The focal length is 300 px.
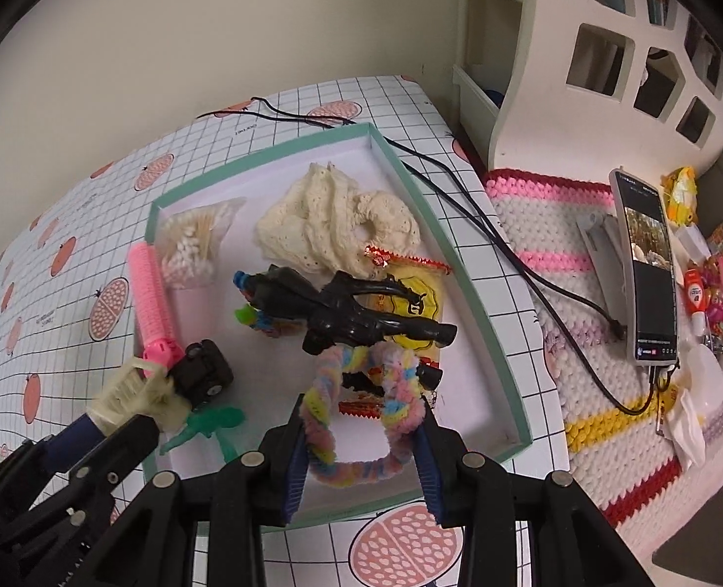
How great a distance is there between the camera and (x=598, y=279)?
0.211m

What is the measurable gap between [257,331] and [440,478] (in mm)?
163

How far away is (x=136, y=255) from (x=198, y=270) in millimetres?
55

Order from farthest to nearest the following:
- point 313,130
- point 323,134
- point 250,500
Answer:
point 313,130
point 323,134
point 250,500

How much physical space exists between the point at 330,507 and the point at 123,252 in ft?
1.072

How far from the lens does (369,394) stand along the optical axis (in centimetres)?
15.2

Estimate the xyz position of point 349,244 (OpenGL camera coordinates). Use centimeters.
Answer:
(-0.7, 3.0, -18.1)

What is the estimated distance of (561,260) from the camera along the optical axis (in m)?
0.222

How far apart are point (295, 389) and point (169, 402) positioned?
7.9 centimetres

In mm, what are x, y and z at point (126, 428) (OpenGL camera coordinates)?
(-102, -56, -92)

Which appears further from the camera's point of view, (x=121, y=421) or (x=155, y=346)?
(x=155, y=346)

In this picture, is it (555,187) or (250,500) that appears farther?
(555,187)

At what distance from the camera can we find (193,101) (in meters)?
0.390

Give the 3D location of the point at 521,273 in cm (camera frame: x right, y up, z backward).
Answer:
(12.0, 1.7, -20.6)

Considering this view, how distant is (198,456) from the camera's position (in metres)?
0.161

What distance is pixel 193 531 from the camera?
54mm

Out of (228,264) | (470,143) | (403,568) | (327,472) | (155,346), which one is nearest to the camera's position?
(327,472)

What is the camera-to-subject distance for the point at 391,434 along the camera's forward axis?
99mm

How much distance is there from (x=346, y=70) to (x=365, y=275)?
0.421 m

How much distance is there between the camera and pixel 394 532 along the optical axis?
5.34 inches

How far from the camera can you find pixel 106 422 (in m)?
0.105

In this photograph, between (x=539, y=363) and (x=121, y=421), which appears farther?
(x=539, y=363)

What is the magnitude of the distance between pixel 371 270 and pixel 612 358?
20.4 cm
